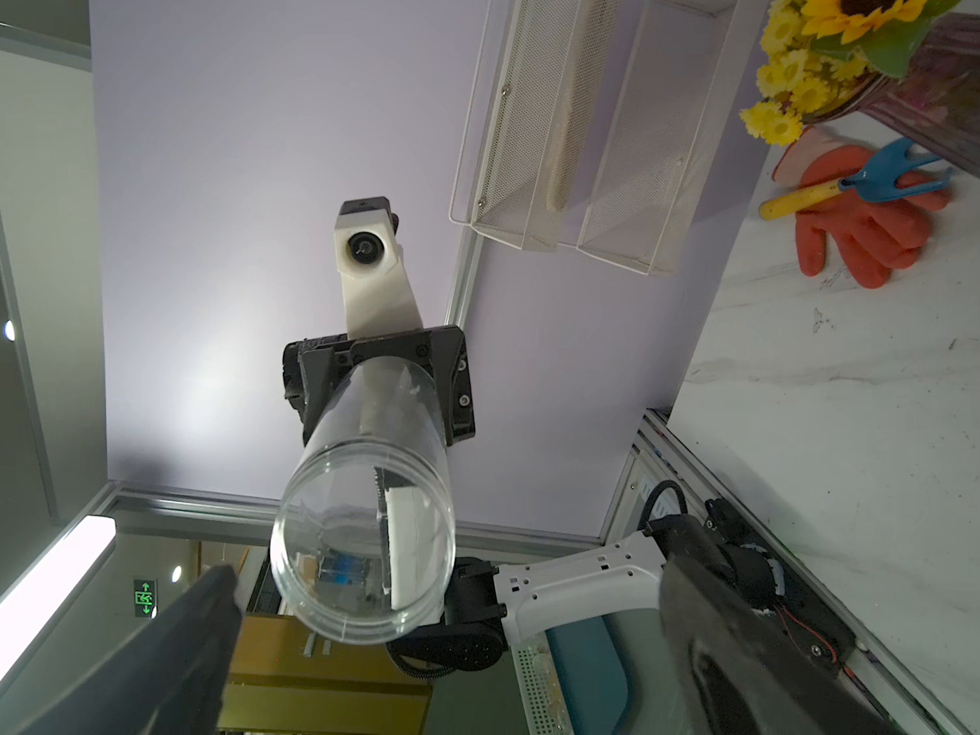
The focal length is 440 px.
does the gripper need to shift left to line up with the sunflower bouquet at (844, 25)
Reply YES or NO.
Answer:
NO.
can u tell if the jar at (362, 548) is left or right of gripper
Answer:
left
Distance of the sunflower bouquet at (844, 25) from the lens in cm?
Answer:
26.9
